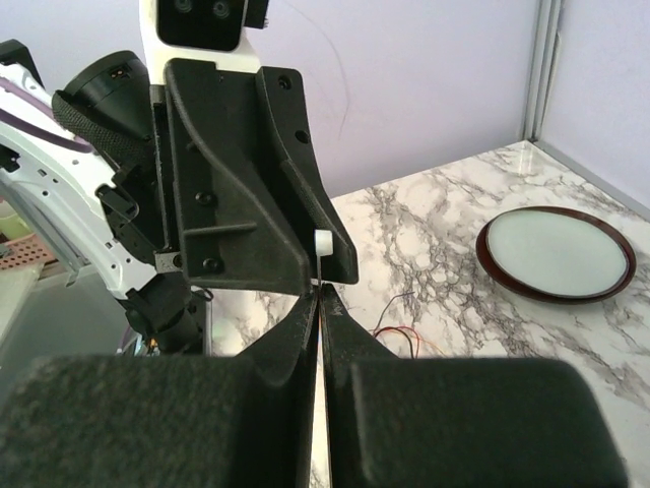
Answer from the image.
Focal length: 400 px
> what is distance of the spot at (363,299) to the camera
Depth: 61.2cm.
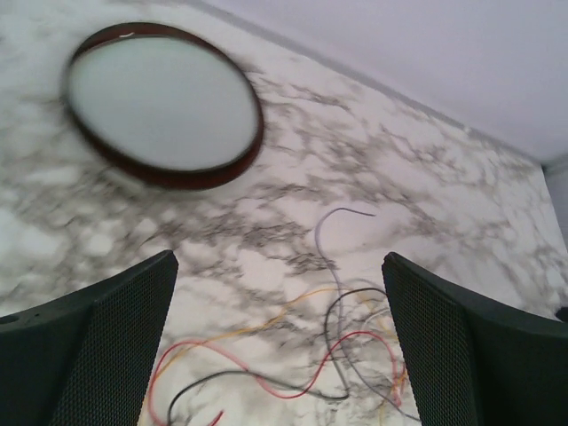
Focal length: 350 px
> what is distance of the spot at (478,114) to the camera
Depth: 68.2cm.
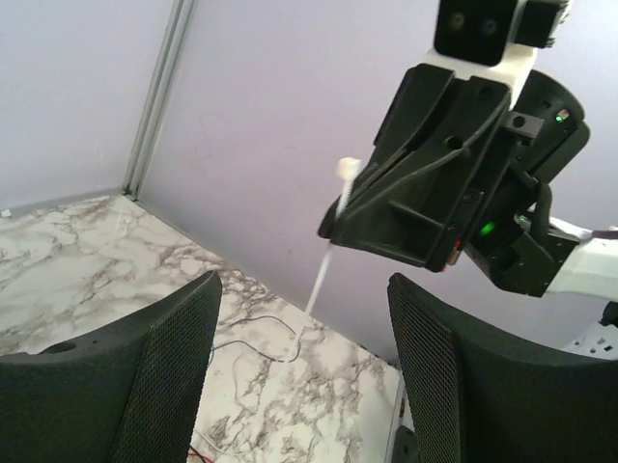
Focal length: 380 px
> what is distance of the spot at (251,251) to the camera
Depth: 85.9cm.
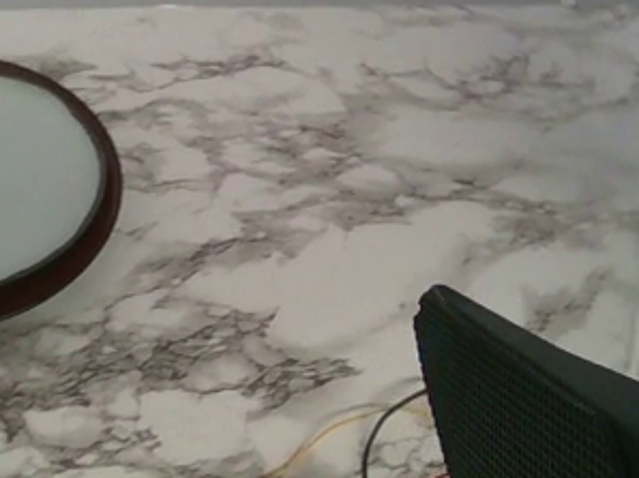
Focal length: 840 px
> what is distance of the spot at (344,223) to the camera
Depth: 54.5cm.
